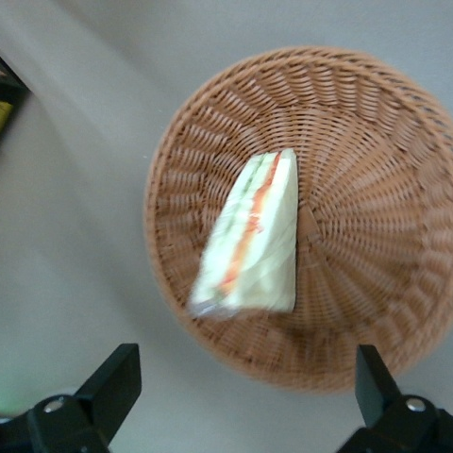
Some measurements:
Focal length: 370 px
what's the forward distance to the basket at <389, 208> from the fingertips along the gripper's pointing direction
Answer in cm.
17.0 centimeters

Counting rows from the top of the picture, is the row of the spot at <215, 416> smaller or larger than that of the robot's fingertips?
larger

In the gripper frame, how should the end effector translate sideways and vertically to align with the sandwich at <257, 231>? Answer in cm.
left: 0.3 centimeters, up: 3.4 centimeters

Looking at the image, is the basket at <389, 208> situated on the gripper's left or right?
right

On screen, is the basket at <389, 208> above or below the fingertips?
above

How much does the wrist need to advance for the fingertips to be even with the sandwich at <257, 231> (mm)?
112 millimeters

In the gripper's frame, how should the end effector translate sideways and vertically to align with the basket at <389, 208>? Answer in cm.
right: 11.1 centimeters, up: 4.6 centimeters

